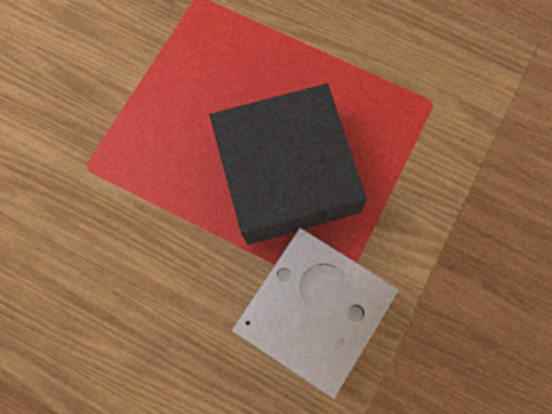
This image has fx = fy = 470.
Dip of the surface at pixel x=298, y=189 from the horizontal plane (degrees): 0
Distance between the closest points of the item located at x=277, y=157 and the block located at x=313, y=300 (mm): 6
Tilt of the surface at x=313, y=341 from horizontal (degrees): 0
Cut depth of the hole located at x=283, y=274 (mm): 8
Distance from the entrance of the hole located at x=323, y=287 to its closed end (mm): 7
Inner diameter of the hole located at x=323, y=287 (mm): 51
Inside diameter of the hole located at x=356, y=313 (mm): 18
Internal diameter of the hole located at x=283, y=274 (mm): 15
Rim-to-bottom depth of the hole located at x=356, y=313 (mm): 21
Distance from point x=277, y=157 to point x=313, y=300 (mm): 159
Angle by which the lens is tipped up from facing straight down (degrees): 17
